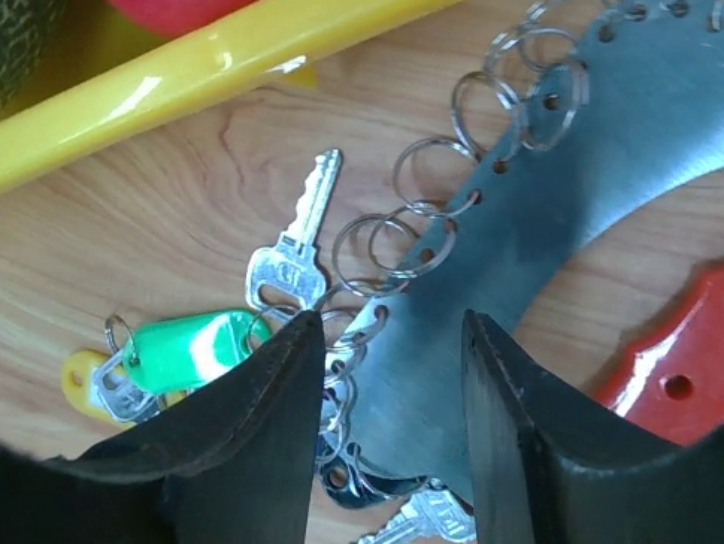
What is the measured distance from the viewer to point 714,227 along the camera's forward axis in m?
0.155

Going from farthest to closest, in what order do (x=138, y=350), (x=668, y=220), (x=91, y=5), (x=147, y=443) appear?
(x=138, y=350), (x=91, y=5), (x=668, y=220), (x=147, y=443)

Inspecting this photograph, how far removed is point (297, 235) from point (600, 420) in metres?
0.119

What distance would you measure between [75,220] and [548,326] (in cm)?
15.1

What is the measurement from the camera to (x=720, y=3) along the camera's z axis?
0.143m

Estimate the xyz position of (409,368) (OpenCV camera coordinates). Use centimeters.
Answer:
(1.3, 2.6, 17.8)

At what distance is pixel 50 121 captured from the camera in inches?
5.11

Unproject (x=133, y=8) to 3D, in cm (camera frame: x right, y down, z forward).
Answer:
(-4.4, -5.2, 12.5)

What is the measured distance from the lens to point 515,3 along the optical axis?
15.8 centimetres

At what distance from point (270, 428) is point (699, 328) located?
0.379ft

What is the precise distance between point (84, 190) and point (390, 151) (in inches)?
3.99

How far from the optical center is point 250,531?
79 millimetres

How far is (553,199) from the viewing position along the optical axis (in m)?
0.160

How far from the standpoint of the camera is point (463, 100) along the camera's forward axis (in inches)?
6.57

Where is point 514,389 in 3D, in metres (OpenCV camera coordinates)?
(0.023, 0.017, 0.094)

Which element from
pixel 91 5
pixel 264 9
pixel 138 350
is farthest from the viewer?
pixel 138 350

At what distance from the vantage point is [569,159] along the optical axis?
157 mm

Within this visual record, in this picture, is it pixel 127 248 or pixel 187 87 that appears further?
pixel 127 248

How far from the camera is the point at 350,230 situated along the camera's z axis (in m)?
0.183

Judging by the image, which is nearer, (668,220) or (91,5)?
(668,220)

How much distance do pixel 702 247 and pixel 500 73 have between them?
0.067 meters

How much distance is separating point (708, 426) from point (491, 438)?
0.094 m
